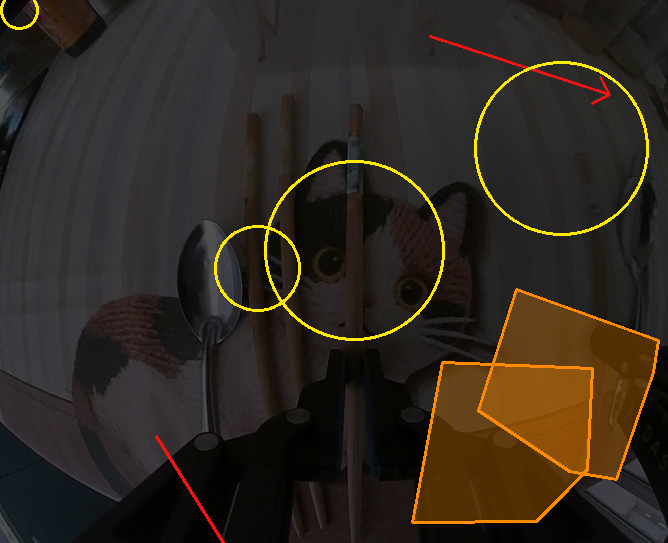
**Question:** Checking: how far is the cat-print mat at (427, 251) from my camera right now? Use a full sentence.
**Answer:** The depth at the cat-print mat at (427, 251) is 12.6 cm.

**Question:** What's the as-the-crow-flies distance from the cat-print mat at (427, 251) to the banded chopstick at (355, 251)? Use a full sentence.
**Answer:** Measured point to point, the cat-print mat at (427, 251) and the banded chopstick at (355, 251) are 3.2 cm apart.

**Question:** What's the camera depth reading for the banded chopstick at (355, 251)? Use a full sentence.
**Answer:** Relative to the camera, the banded chopstick at (355, 251) sits at a depth of 12.5 cm.

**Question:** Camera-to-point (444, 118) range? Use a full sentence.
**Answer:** The estimated depth of point (444, 118) from the camera is 13.3 cm.

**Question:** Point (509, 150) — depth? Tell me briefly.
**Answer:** The depth of point (509, 150) is 12.8 cm.

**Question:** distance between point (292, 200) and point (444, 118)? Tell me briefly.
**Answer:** The Euclidean distance from point (292, 200) to point (444, 118) measures 9.1 cm.

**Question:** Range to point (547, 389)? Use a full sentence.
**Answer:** The estimated depth of point (547, 389) from the camera is 11.3 cm.

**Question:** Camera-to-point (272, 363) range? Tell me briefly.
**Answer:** Point (272, 363) appears at a camera distance of 12.7 cm.

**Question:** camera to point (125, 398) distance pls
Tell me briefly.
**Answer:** Measured from the camera, point (125, 398) is 13.1 cm away.

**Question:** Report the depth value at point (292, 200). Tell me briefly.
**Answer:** Point (292, 200) lies at roughly 12.9 cm from the camera.

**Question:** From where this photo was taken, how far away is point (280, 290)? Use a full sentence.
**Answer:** Seen from the camera, point (280, 290) lies at a depth of 13.0 cm.

